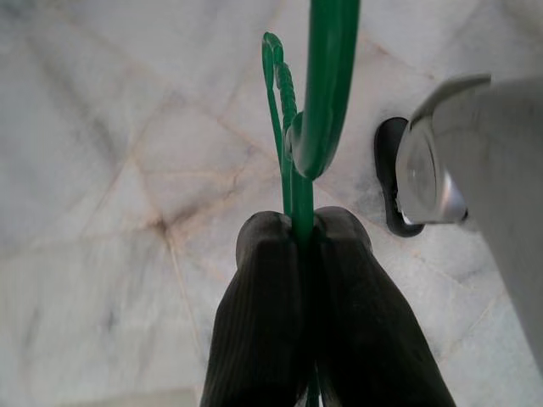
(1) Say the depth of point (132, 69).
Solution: approx. 60.4 centimeters
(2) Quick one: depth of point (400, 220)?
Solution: approx. 57.1 centimeters
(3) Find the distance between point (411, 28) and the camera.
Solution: approx. 55.3 centimeters
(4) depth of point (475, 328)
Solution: approx. 59.2 centimeters
